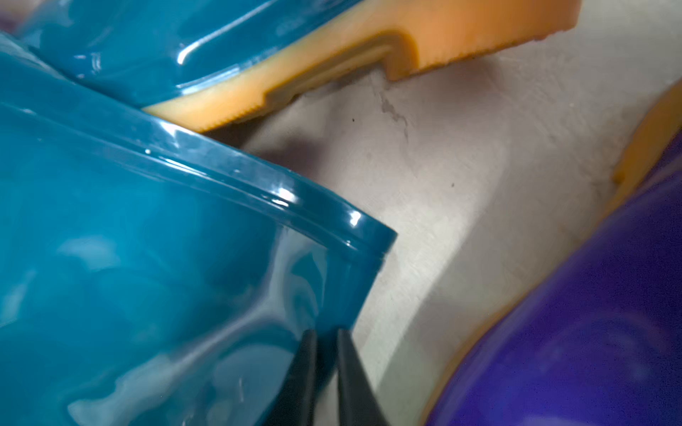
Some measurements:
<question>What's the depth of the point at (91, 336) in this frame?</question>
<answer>Approx. 10.0 centimeters.</answer>
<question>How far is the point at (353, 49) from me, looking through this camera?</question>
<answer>Approx. 8.0 centimeters.</answer>
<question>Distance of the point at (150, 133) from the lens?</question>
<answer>Approx. 8.1 centimeters.</answer>
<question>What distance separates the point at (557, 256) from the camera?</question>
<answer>Approx. 9.9 centimeters.</answer>
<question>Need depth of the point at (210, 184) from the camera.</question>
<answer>Approx. 8.8 centimeters.</answer>
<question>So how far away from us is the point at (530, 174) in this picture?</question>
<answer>Approx. 10.7 centimeters.</answer>
